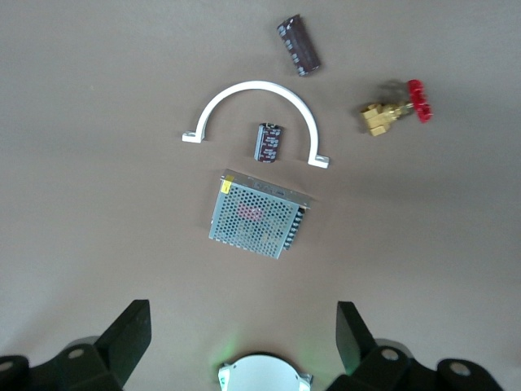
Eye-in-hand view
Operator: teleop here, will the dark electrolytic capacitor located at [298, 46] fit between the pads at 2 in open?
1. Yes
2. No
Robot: 1.
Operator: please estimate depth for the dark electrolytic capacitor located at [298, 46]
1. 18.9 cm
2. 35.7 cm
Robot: 2.
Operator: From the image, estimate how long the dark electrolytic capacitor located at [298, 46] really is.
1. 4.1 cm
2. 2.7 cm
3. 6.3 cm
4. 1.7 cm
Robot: 3.
